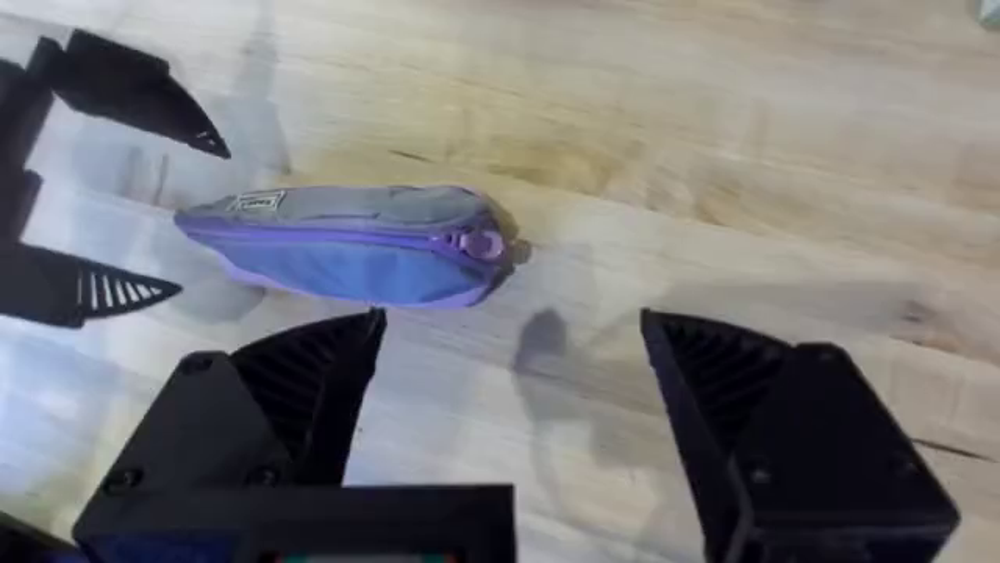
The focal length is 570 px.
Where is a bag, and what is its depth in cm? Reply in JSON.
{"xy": [397, 244], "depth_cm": 33.8}
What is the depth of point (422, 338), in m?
0.43
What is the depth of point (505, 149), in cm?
42.7
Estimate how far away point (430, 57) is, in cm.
44.6
